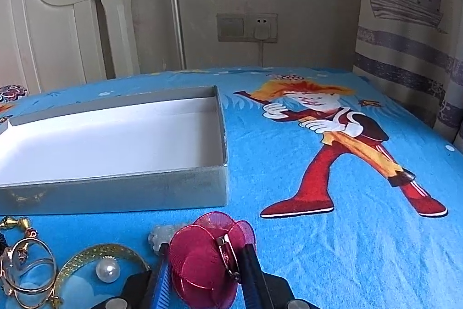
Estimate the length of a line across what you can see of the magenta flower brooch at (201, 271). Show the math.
Real span ≈ 4.4 cm
Edges: (189, 306), (223, 212)
Span in the image = √((223 − 189)² + (306 − 212)²) = 100 px
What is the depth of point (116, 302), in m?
0.072
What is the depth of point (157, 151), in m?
0.257
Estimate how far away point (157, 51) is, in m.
0.832
